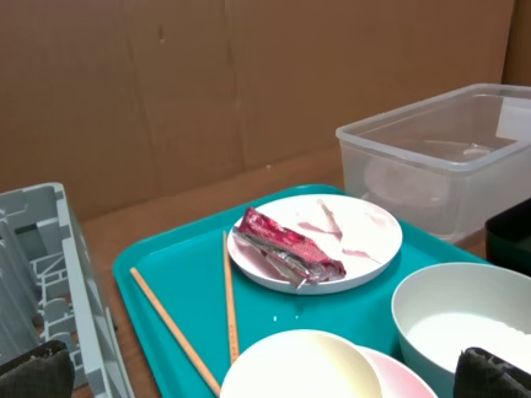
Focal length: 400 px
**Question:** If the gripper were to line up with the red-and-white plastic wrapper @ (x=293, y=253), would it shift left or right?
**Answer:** Right

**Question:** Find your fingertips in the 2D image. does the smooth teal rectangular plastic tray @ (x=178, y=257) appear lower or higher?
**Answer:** Higher

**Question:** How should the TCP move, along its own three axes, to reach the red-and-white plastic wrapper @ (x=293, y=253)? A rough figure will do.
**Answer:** 3 cm right / 12 cm down / 25 cm forward

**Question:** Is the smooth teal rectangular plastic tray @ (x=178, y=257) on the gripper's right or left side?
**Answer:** Left

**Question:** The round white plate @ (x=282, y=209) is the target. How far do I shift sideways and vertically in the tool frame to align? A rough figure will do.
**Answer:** 2 cm right / 13 cm down

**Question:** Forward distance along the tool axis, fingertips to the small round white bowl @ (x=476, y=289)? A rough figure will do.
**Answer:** 19 cm

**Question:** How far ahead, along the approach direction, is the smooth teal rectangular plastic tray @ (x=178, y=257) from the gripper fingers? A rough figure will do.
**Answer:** 32 cm

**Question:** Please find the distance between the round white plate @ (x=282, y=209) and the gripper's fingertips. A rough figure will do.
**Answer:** 40 cm

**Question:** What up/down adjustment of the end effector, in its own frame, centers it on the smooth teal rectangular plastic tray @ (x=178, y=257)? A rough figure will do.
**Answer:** 16 cm down

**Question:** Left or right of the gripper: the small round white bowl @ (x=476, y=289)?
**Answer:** Right

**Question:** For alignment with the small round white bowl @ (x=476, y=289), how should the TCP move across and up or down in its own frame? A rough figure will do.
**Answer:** 17 cm right / 12 cm down

